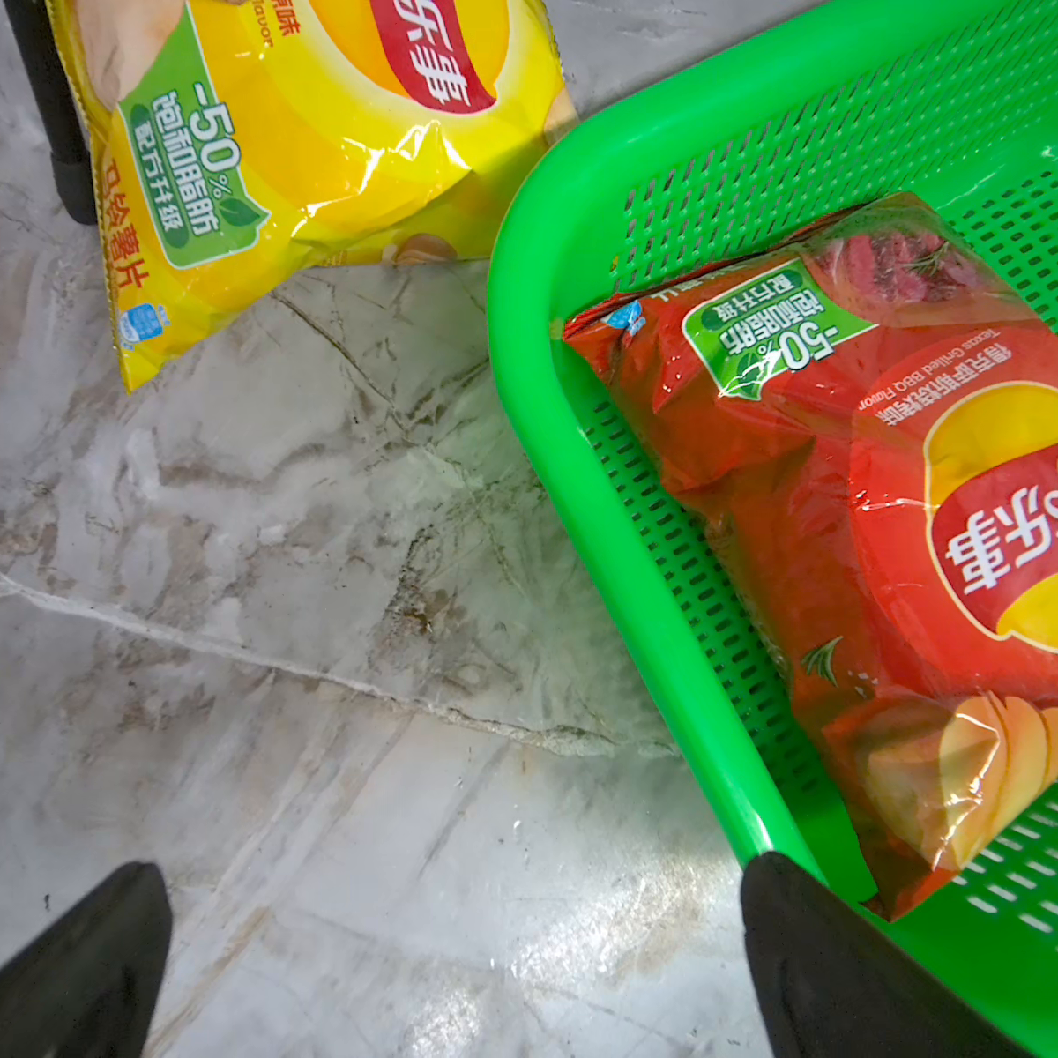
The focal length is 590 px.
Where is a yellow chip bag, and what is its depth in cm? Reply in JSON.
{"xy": [330, 137], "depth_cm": 18.7}
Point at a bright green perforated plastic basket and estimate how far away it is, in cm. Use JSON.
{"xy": [612, 513], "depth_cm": 15.1}
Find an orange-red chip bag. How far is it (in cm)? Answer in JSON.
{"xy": [944, 550], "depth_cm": 16.8}
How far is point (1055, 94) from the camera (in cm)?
24.7
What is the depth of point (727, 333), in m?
0.190
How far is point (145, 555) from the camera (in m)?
0.240
